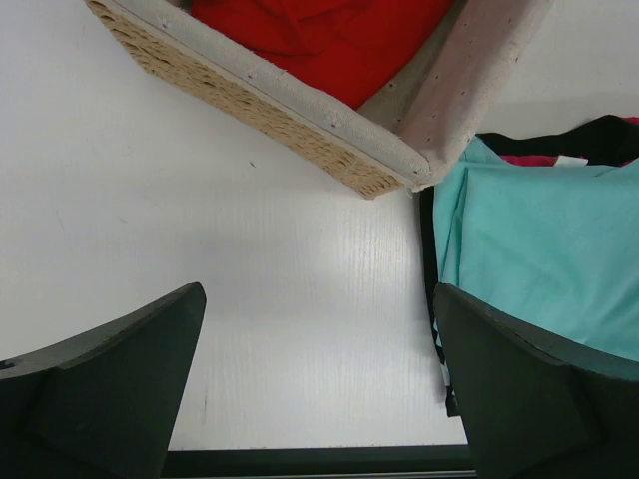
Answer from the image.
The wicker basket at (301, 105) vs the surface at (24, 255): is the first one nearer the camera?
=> Yes
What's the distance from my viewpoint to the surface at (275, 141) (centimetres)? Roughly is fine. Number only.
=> 36
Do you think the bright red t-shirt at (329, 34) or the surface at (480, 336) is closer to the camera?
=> surface at (480, 336)
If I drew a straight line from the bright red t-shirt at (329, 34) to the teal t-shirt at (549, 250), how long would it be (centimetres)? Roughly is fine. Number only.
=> 25
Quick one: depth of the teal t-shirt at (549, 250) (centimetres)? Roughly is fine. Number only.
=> 30
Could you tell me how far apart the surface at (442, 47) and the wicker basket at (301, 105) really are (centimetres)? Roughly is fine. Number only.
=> 24
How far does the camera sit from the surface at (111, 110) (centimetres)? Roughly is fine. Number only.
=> 36
